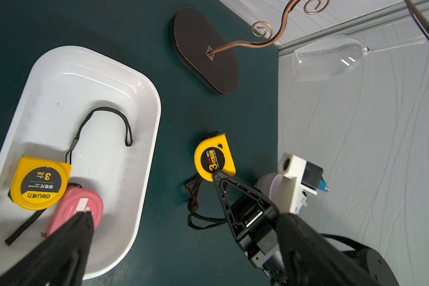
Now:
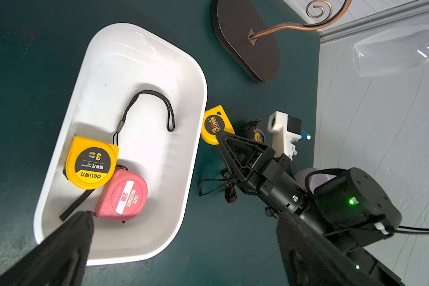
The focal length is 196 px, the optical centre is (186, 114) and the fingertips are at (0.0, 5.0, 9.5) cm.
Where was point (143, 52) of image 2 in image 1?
[98, 71]
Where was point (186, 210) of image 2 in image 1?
[142, 223]
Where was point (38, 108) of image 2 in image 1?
out of view
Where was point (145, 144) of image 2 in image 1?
[102, 160]
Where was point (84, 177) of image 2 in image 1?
[31, 198]
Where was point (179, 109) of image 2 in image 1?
[136, 124]
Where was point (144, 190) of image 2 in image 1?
[100, 206]
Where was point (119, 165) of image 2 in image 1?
[71, 183]
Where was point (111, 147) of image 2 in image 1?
[62, 165]
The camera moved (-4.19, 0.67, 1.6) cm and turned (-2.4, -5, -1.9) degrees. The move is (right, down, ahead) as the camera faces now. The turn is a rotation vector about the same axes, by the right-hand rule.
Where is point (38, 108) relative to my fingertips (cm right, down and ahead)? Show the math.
Same point in image 1: out of view, so can't triangulate
Depth by eye ≈ 22.6 cm
Right of the camera = (x − centre x) × depth / focal length = (38 − 186) × 22.6 / 196 = -17.1 cm
Down from the camera = (y − centre y) × depth / focal length = (108 − 114) × 22.6 / 196 = -0.7 cm
From the fingertips = (right, down, depth) − fingertips = (-17.1, -0.7, 22.6) − (0.0, 5.0, 9.5) = (-17.1, -5.7, 13.1) cm
Between the fingers? no
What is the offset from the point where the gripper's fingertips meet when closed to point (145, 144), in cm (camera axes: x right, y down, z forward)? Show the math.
Same point in image 1: (102, 160)
Lens distortion: small
Corrected for the turn = (102, 160) rotated by (2.4, 5, 1.9) degrees = (121, 148)
Parallax in x = 121 − 145 = -24 px
Pixels from centre = 121 − 186 = -65 px
Depth = (focal length × move right − pixels from centre × move ahead) / parallax = (196 × (-4.19) − (-65) × 1.6) / (-24) = (-821.24 − (-104)) / (-24) = -717.24 / (-24) = 29.9 cm
Right of the camera ≈ -6.2 cm
Down from the camera ≈ 4.2 cm
From the fingertips = (right, down, depth) − fingertips = (-6.2, 4.2, 29.9) − (0.0, 5.0, 9.5) = (-6.2, -0.8, 20.4) cm
Between the fingers? no
